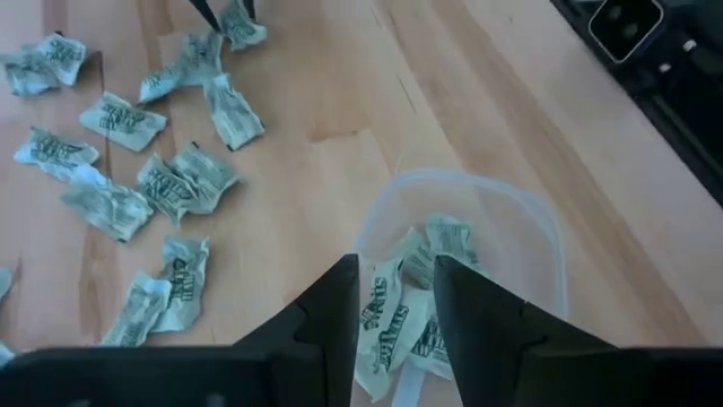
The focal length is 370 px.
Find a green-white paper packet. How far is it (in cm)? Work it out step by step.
Pixel: (184, 250)
Edges: (175, 330), (187, 238)
Size in the image = √((187 - 175)² + (330 - 238)²) = 93 px
Real size ≈ 5.1 cm
Depth = focal length × real size / size in the image = 370 × 5.1 / 93 = 20.3 cm
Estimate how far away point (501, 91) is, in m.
0.267
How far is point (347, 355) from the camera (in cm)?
7.9
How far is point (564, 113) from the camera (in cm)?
25.8
